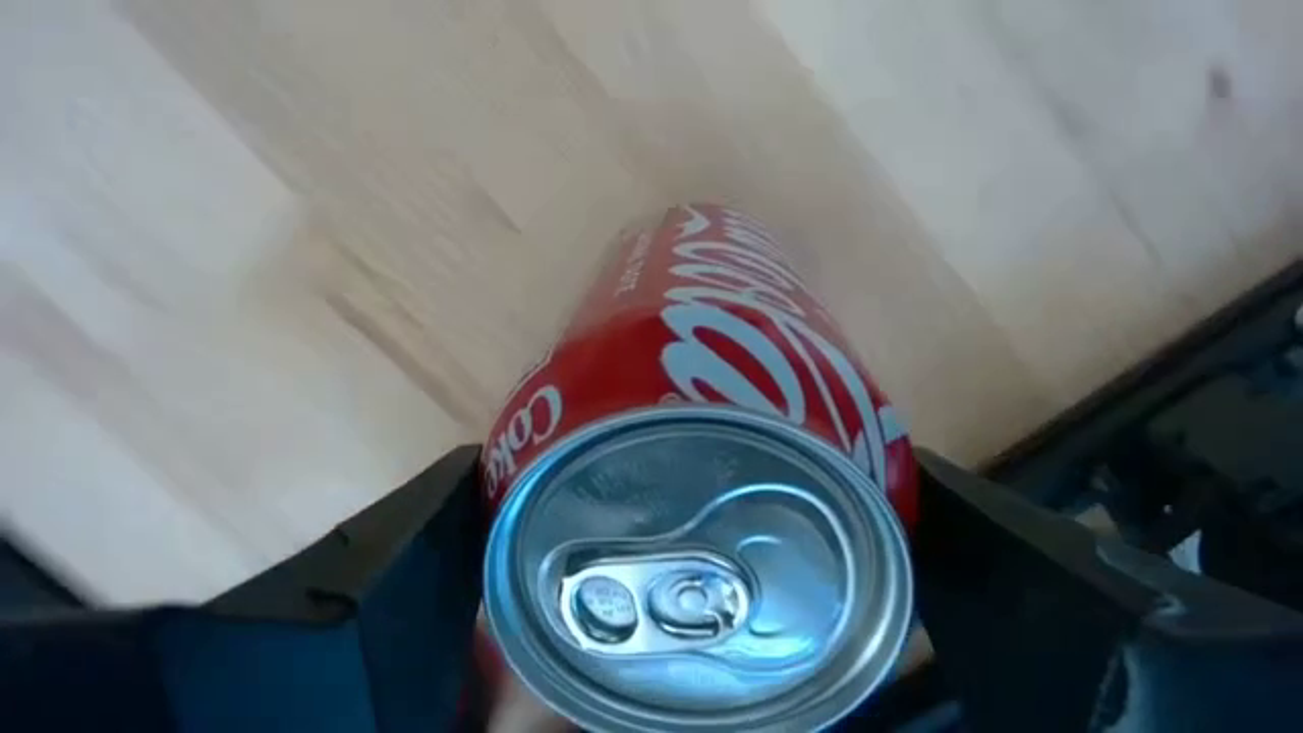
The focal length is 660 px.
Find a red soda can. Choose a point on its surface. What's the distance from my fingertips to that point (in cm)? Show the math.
Where the fingertips would meet: at (715, 476), depth ≈ 10.9 cm
Red soda can: at (699, 479), depth ≈ 7.7 cm
Ahead = object depth - fingertip depth = 7.7 - 10.9 = -3.2 cm
Right of the fingertips ≈ -0.5 cm
Down from the fingertips ≈ -0.5 cm
Straight-line distance = sqrt(ahead^2 + right^2 + down^2) = sqrt((-3.2)^2 + (-0.5)^2 + (-0.5)^2) = 3.3 cm
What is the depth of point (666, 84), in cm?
18.9
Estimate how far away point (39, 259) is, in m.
0.218
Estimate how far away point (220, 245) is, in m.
0.212
